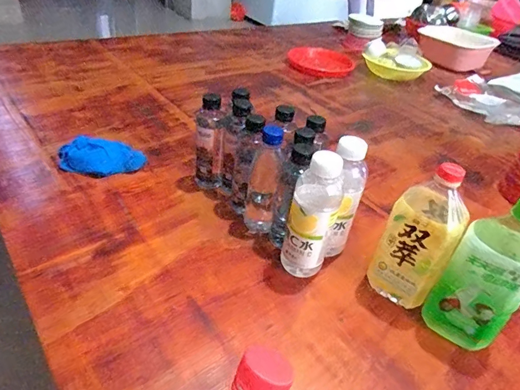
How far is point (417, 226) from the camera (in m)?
0.495
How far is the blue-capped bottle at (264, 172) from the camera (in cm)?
63.1
